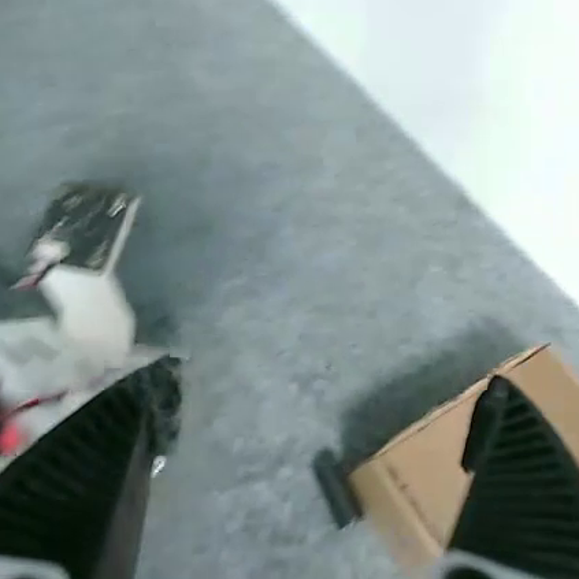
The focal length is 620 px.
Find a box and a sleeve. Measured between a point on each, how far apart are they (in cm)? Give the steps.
Box: at (434, 468), depth ≈ 38.8 cm
Sleeve: at (336, 483), depth ≈ 36.1 cm
Difference in the image plane ≈ 6.6 cm
Depth difference = 38.8 − 36.1 = 2.7 cm
Straight-line distance = √(difference in the image plane² + depth difference²) = √(6.6² + 2.7²) = 7.1 cm
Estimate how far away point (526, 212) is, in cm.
49.2
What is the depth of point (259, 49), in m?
0.570
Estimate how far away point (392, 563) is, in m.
0.357
